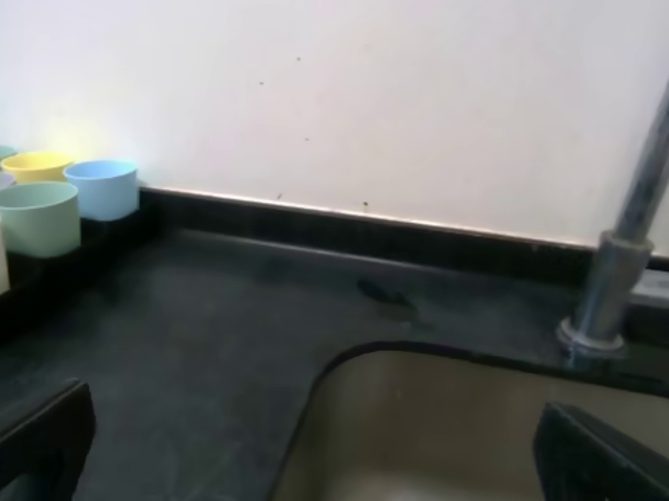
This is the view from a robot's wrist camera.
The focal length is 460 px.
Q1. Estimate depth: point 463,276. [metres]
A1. 0.501 metres

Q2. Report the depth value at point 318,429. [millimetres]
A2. 343 millimetres

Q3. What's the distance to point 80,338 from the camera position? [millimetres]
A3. 356 millimetres

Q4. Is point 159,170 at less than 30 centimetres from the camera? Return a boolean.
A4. false

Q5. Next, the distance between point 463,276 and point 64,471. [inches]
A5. 18.2 inches

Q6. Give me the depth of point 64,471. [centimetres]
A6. 8.1 centimetres

